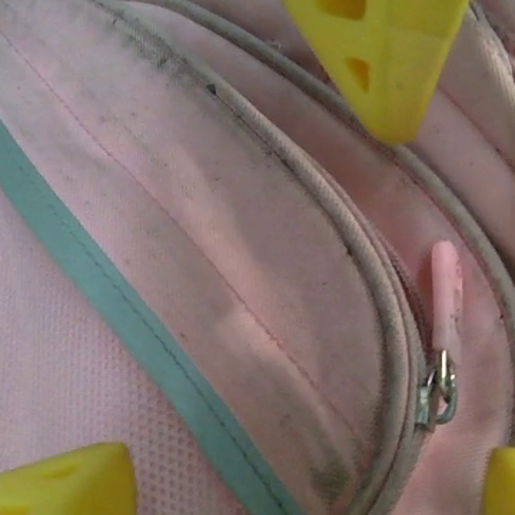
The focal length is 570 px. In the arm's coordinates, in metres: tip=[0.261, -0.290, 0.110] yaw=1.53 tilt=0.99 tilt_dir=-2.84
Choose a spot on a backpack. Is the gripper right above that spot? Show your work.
Backpack: at (142, 354)
Spot straight below the gripper: (344, 483)
Error right in the image ≈ -0.035 m
Error up in the image ≈ 0.024 m
Image right, in the arm's axes = (cos(yaw), sin(yaw)) = (cos(1.53), sin(1.53)) = (0.041, 0.999)
Image up, in the arm's axes = (-sin(yaw), cos(yaw)) = (-0.999, 0.041)
Move = error right · image right + error up · image up = -0.035 · (0.041, 0.999) + 0.024 · (-0.999, 0.041) = (-0.025, -0.034) m
New position = tip + move = (0.261, -0.290) + (-0.025, -0.034) = (0.236, -0.324) m
Distance to move = √((-0.025)² + (-0.034)²) = 0.042 m
Lined up (within 0.02 m)? 0.042 ≥ 0.02, so no
